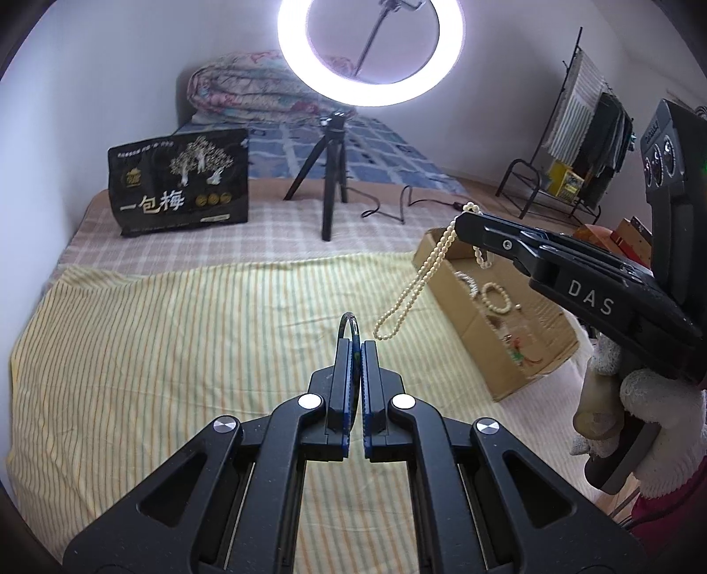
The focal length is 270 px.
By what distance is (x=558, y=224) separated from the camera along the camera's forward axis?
1904 millimetres

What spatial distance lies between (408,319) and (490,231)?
0.725 feet

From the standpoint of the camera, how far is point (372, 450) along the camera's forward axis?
0.065 metres

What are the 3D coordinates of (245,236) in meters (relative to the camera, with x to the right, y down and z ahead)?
(-0.164, -0.065, 0.386)

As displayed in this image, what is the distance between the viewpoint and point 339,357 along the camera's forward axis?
10.3 cm

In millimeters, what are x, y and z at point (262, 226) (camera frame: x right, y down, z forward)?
(-147, -83, 411)

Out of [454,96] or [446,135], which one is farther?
[446,135]

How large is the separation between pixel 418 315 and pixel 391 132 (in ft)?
3.824

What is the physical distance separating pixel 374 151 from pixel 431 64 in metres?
0.599

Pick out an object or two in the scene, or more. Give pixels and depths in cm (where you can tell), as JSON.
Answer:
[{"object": "long cream pearl necklace", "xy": [424, 273]}, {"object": "thin dark blue ring-shaped bangle", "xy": [352, 323]}, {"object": "yellow striped cloth", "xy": [177, 336], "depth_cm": 24.3}]

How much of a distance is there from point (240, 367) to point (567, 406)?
17.17 inches

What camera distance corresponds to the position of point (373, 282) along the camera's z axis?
37.1 centimetres

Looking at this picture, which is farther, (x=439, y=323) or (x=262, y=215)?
(x=262, y=215)

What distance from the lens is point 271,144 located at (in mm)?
729

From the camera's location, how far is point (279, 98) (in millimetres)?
875

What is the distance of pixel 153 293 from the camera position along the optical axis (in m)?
0.265

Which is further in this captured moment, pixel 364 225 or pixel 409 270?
pixel 364 225

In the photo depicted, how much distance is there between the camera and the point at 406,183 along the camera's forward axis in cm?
70.7
